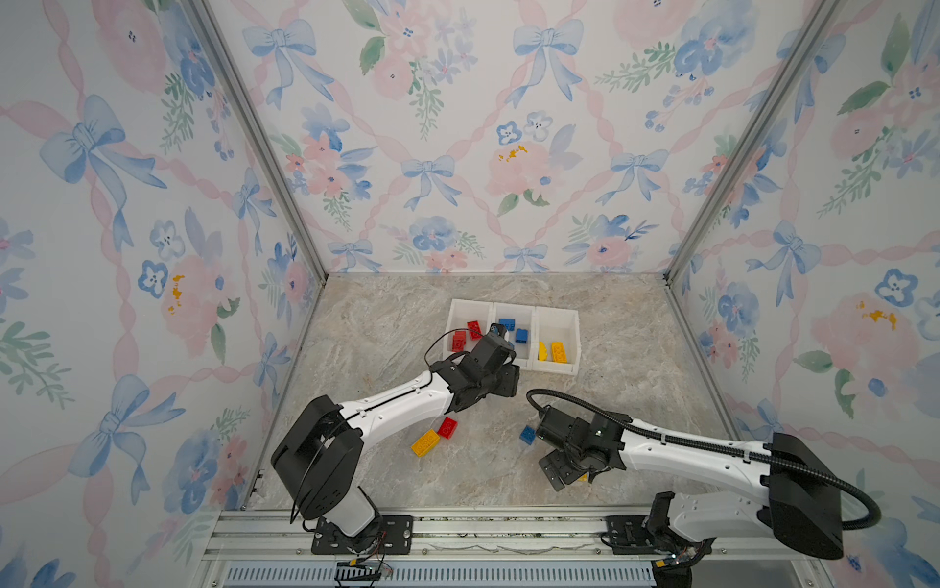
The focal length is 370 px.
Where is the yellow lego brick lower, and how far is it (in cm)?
(429, 440), 86.7 cm
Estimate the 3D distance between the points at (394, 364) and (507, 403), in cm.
32.9
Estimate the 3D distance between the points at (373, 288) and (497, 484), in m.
0.711
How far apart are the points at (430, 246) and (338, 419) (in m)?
0.794
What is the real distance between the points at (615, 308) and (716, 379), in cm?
33.7
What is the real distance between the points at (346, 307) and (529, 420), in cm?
65.6
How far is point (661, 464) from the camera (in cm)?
51.7
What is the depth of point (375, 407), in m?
0.495
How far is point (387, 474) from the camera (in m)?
0.835
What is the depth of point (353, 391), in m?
0.970
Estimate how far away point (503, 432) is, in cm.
89.7
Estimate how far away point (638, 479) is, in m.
0.829
